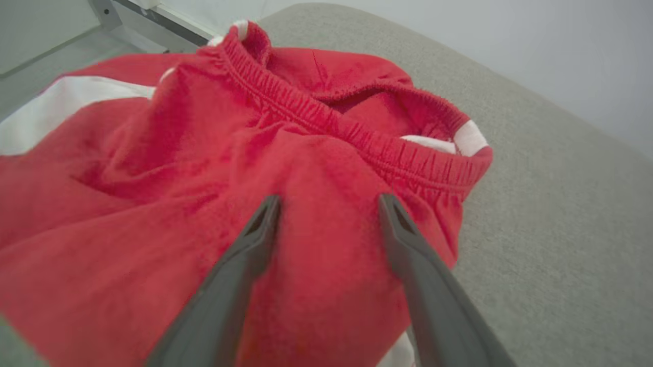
The elastic waistband at (326,118) sits 12.8 cm from the camera.
The spot at (577,207) is at a depth of 16.8 cm.
Along the camera's viewing axis, the spot at (201,96) is 14.9 cm out.
Checking the spot at (144,25) against the spot at (418,113), the farther from the camera turns out to be the spot at (144,25).
Comparing how far the spot at (549,274) and the spot at (540,183) are from the camera, the nearer is the spot at (549,274).
The z-distance from the camera to the spot at (216,81) is 15.2 cm.
